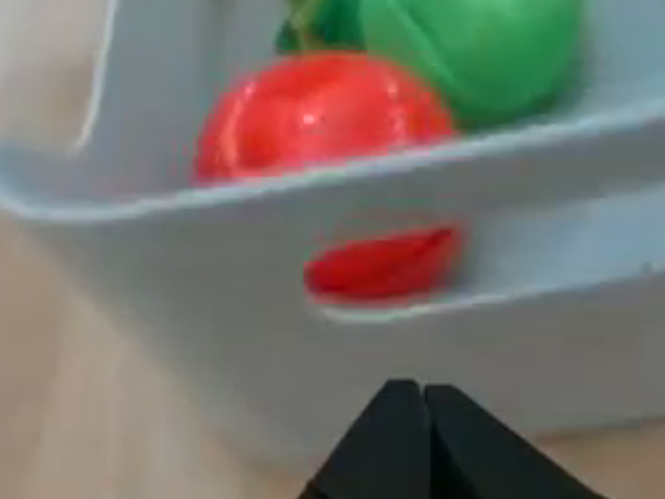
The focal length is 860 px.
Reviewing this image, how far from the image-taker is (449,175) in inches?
3.94

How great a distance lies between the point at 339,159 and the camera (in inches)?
6.21

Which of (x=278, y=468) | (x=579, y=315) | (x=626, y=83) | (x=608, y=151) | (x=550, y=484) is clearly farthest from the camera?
(x=626, y=83)

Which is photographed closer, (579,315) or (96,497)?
(579,315)

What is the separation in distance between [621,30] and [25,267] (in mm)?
161

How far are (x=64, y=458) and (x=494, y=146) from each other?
0.390ft

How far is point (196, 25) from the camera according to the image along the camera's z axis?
228 millimetres

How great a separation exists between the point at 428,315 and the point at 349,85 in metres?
0.061

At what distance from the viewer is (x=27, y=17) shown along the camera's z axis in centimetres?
29.6

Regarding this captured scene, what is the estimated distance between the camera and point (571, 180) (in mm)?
102

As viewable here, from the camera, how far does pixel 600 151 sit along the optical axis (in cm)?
9.9

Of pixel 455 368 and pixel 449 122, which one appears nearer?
pixel 455 368

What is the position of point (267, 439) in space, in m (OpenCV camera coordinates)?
(-0.011, 0.034, 0.150)

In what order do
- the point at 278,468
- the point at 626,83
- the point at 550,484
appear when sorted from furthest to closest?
1. the point at 626,83
2. the point at 278,468
3. the point at 550,484

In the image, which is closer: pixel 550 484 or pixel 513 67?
pixel 550 484

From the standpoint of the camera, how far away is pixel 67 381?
18.8 cm

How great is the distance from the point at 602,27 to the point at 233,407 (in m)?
0.142

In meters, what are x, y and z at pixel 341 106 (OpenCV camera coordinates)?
(0.002, -0.027, 0.163)

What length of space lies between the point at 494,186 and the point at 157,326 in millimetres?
51

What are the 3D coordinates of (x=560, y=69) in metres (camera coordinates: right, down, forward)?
(0.050, -0.039, 0.186)

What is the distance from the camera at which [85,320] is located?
198mm

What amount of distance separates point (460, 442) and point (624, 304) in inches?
1.95

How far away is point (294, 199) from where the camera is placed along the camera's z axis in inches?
3.96
